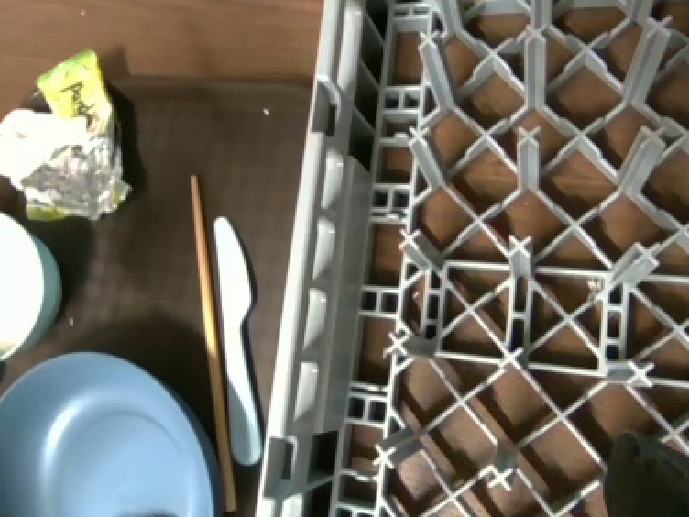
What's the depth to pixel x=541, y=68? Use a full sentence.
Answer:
Relative to the camera, pixel x=541, y=68 sits at a depth of 322mm.
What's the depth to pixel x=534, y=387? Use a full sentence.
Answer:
Relative to the camera, pixel x=534, y=387 sits at a depth of 343mm.
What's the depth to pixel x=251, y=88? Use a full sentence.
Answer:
Relative to the camera, pixel x=251, y=88 sits at a depth of 444mm.
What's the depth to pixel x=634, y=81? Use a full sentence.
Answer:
Relative to the camera, pixel x=634, y=81 sits at a depth of 329mm.
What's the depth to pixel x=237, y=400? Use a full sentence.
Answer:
Relative to the camera, pixel x=237, y=400 sits at a depth of 398mm.
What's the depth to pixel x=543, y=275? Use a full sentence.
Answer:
Relative to the camera, pixel x=543, y=275 sits at a depth of 357mm.
